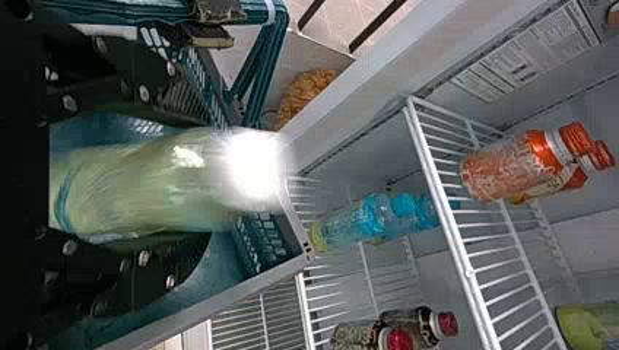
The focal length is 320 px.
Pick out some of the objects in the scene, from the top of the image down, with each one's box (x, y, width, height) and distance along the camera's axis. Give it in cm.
- orange bottle: [460, 122, 133, 79], 36.3 cm
- orange bottle: [510, 140, 106, 64], 41.4 cm
- blue plastic bottle: [310, 192, 90, 59], 47.4 cm
- dark bottle with red cap: [380, 306, 78, 43], 52.4 cm

